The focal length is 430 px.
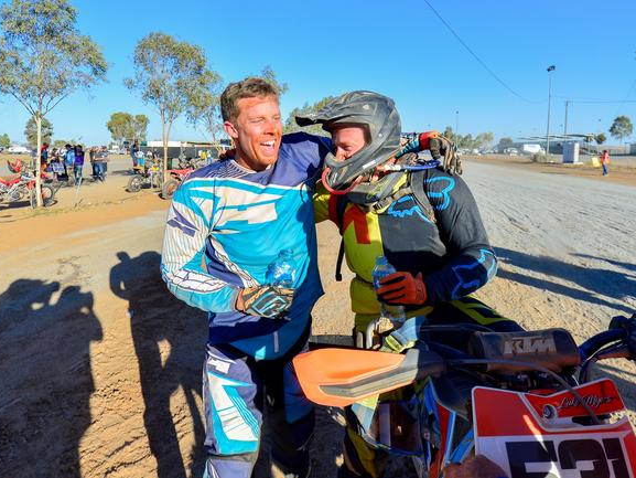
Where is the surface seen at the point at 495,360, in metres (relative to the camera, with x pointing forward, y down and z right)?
(1.19, 0.33, 0.49)

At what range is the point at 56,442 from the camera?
300cm

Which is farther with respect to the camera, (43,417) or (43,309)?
(43,309)

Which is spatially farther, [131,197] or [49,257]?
[131,197]

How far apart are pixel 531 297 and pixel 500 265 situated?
4.64 feet

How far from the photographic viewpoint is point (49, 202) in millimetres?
14887

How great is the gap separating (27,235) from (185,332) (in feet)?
25.5

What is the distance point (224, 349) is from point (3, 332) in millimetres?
4022

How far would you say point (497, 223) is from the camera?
10.6 metres

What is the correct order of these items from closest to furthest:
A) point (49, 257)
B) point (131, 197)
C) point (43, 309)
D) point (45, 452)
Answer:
point (45, 452), point (43, 309), point (49, 257), point (131, 197)

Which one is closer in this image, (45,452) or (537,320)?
(45,452)

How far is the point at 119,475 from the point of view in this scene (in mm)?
2718

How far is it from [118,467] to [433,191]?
8.64ft

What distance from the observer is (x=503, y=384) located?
49.3 inches

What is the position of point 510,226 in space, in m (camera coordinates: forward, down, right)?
(10.18, -0.29, 4.51)

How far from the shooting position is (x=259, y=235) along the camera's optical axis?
85.4 inches

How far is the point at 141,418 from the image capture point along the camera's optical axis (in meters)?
3.28

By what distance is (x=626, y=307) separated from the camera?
523cm

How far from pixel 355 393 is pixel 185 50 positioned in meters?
24.7

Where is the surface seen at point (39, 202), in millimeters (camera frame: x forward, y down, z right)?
(14155, -1222, -9355)

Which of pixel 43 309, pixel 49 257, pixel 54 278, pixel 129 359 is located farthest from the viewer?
pixel 49 257

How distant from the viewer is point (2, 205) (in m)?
14.6

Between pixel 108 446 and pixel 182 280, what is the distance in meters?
1.76
